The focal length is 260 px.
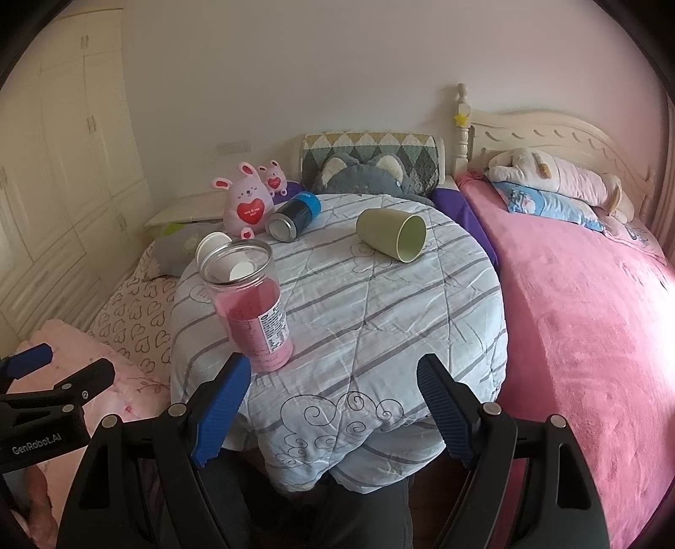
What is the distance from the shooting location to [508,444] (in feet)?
0.18

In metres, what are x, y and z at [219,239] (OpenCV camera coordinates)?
(-0.184, -0.082, 0.392)

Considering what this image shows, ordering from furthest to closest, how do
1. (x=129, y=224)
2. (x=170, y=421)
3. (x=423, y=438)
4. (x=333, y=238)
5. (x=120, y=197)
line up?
(x=129, y=224)
(x=120, y=197)
(x=333, y=238)
(x=423, y=438)
(x=170, y=421)

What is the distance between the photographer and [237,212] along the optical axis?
48.3cm

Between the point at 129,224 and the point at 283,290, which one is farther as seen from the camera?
the point at 129,224

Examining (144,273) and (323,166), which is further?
(144,273)

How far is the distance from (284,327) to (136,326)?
110.5cm

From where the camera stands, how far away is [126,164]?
138.1cm

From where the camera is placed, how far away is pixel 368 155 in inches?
42.94

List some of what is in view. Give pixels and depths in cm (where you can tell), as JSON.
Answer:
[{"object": "pink bed", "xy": [591, 312]}, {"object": "clear jar", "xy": [249, 302]}, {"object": "green cup", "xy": [392, 234], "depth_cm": 37.4}]

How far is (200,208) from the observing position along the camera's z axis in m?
1.43

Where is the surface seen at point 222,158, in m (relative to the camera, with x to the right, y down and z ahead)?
(-0.725, -0.861, 1.453)

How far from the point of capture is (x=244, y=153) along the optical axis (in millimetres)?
1412

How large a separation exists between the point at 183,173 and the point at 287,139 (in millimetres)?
885

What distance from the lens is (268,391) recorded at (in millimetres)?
259

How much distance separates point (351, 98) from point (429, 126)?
42.9 centimetres

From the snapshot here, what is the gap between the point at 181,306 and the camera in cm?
37.0

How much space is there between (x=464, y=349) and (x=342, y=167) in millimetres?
1010
